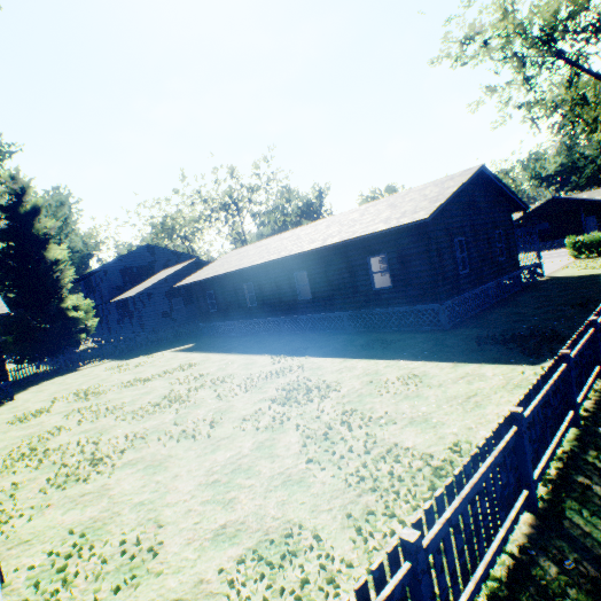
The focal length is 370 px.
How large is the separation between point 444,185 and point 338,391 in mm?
12067

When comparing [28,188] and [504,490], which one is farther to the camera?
[28,188]

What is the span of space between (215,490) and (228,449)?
5.09ft

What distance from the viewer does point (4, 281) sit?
3441 cm

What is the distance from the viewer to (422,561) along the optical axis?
280 centimetres

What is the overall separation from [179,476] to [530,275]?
2421cm

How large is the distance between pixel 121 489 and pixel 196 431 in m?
2.45

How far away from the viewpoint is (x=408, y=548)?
2.76 metres

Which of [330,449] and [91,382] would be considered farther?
[91,382]

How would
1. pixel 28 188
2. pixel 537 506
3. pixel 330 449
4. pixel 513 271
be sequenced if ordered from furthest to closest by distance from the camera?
pixel 28 188, pixel 513 271, pixel 330 449, pixel 537 506

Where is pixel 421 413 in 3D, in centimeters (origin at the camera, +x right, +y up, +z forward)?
(253, -240, 793)

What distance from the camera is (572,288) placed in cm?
1923

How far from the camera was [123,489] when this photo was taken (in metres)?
6.85

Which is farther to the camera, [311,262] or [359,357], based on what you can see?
[311,262]

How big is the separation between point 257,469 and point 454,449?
3.45 m

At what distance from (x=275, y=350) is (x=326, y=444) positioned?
1082 cm

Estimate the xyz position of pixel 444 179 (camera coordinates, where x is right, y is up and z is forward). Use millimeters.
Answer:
(7034, 5969, 18812)

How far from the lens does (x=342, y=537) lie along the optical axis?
4.68 metres

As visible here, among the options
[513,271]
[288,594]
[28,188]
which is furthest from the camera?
[28,188]

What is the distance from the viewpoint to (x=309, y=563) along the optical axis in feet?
14.2

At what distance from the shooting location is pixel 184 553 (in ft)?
15.8

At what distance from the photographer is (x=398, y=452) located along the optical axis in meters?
6.38

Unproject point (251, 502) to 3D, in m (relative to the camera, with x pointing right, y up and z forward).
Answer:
(-0.79, -3.21, 5.73)
